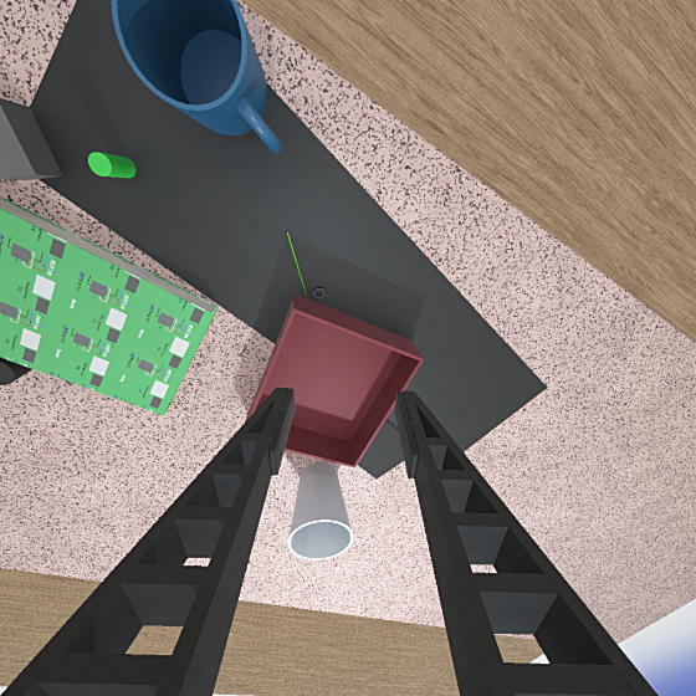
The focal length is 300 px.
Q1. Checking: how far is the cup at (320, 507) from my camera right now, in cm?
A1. 42.6cm

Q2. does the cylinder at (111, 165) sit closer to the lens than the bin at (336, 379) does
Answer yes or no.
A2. Yes

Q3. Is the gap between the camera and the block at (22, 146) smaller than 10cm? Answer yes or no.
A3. No

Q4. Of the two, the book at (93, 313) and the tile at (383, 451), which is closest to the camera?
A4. The book

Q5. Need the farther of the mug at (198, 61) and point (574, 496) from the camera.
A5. Point (574, 496)

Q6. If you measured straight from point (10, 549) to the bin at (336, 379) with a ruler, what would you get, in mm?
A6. 645mm

